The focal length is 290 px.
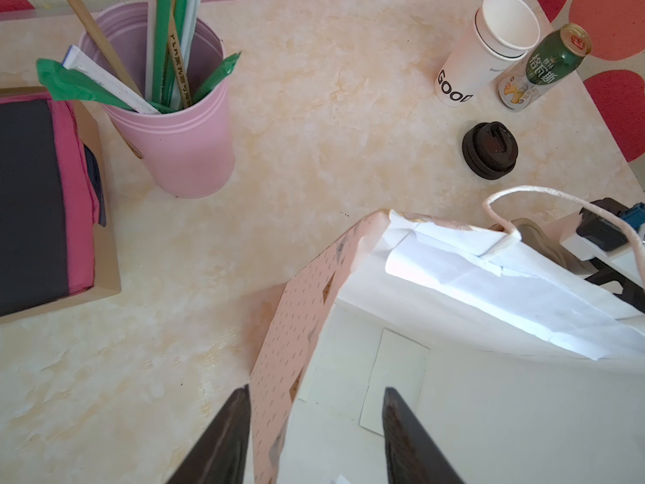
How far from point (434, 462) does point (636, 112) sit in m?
0.851

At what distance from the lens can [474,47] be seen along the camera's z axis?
398 mm

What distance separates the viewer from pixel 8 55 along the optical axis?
343 mm

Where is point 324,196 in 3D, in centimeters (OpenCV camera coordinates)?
(0.2, -6.0, 40.4)

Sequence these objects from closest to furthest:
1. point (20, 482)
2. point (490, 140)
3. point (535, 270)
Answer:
point (535, 270), point (20, 482), point (490, 140)

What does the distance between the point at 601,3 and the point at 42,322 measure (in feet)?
3.418

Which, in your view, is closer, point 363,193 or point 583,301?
point 583,301

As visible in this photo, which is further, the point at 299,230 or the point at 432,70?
the point at 432,70

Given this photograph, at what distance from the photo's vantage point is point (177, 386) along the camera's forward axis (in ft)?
1.030

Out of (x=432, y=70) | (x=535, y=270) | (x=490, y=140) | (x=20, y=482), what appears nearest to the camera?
(x=535, y=270)

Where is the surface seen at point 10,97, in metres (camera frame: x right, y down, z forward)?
(-0.324, -0.140, 0.289)

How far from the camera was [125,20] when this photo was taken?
0.767 ft

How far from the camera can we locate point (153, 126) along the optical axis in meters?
0.223

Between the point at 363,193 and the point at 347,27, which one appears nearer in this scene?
the point at 363,193

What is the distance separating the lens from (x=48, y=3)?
1.245ft

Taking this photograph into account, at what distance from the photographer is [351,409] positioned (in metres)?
0.353

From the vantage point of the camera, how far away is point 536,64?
1.493ft

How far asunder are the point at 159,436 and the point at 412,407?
0.948 feet

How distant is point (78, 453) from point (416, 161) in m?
0.523

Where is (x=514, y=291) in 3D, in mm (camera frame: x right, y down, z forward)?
(94, 22, 145)

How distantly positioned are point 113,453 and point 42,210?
0.237m

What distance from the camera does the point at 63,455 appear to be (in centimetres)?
27.8

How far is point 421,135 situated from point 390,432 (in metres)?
0.458
